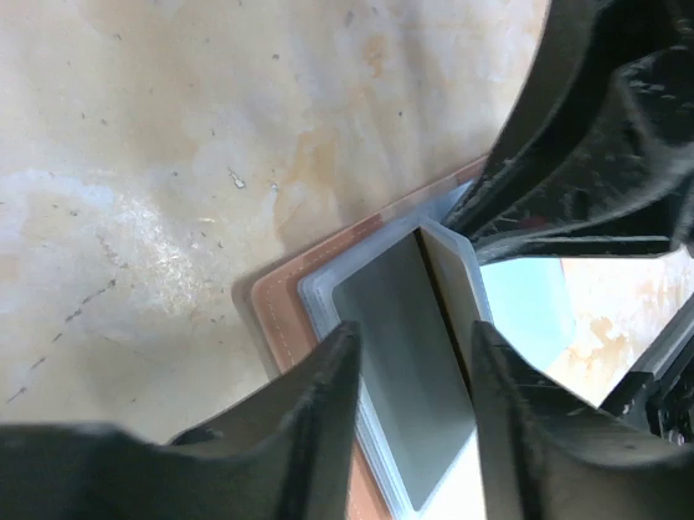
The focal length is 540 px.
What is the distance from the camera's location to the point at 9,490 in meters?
0.034

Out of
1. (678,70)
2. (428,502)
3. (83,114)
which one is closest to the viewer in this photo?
(678,70)

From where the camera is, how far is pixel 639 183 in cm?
10.6

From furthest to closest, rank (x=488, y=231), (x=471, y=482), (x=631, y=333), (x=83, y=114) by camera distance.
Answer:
(x=631, y=333), (x=471, y=482), (x=488, y=231), (x=83, y=114)

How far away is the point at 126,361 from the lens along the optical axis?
13.8cm

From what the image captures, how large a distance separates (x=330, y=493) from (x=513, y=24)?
8.91 inches

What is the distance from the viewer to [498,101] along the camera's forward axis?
23.6 cm

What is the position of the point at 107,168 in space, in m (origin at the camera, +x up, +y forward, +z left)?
(0.022, 0.136, 0.056)

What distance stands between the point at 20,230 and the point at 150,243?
27mm

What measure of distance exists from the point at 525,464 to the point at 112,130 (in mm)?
119

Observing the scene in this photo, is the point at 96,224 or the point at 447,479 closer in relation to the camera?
the point at 96,224

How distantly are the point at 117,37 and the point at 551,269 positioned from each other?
20.7cm

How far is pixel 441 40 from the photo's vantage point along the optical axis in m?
0.211

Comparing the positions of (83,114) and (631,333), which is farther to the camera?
(631,333)

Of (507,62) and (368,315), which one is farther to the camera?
(507,62)

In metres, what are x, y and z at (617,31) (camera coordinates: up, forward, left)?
(0.047, 0.104, -0.055)

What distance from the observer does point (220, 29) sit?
15.4cm

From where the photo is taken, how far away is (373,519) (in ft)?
0.614

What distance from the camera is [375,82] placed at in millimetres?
189

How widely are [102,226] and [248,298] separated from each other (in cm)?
4.2

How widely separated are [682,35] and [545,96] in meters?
0.042

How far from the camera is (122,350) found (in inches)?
5.42

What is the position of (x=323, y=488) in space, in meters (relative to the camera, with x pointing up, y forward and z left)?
(-0.039, 0.092, 0.004)
